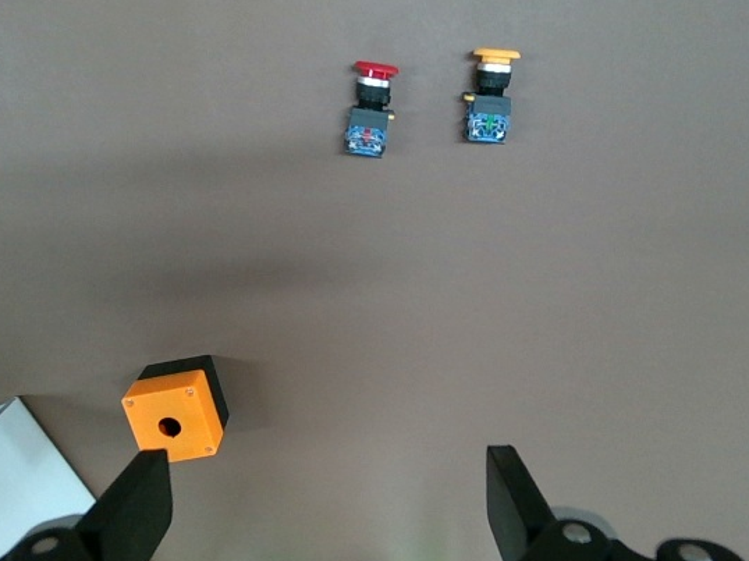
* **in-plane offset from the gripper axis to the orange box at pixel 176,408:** 161 millimetres left, then 117 millimetres down
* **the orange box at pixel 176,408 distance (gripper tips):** 384 millimetres
